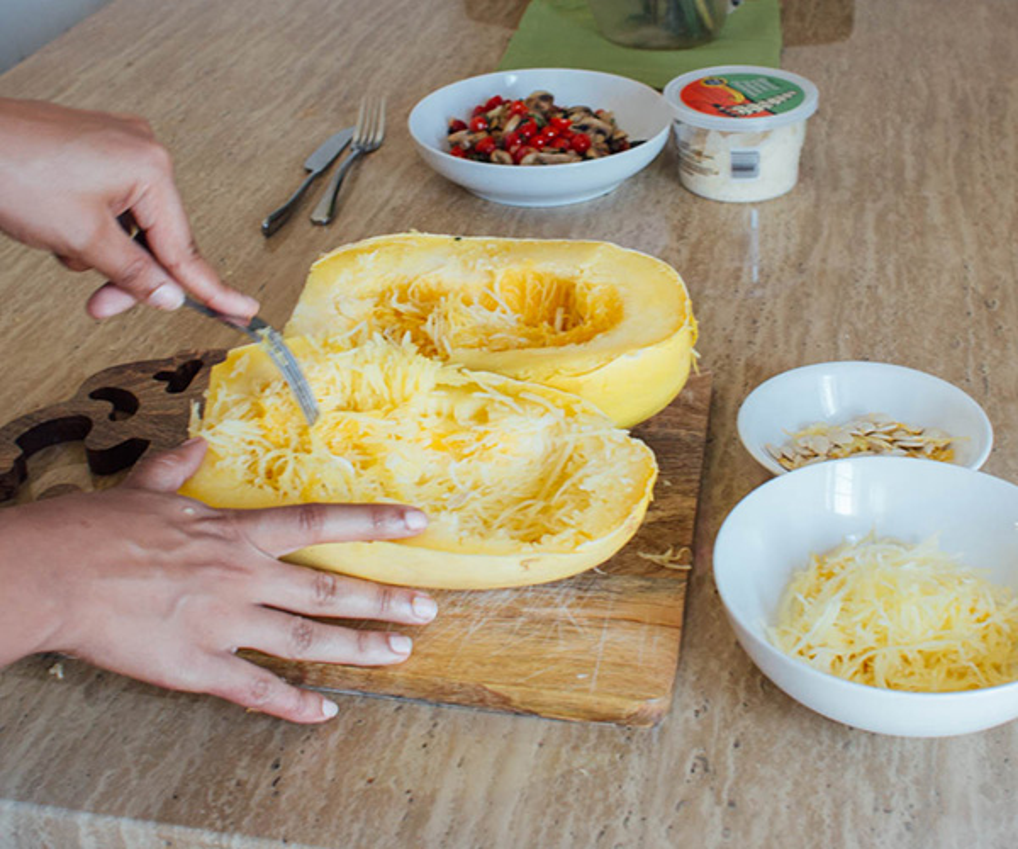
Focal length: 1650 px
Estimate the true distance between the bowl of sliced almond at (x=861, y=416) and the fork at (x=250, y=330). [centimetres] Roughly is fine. 33 centimeters
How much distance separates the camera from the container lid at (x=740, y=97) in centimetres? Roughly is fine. 112 centimeters
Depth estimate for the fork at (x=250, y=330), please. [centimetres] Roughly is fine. 83 centimeters
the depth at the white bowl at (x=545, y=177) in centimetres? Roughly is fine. 110 centimeters
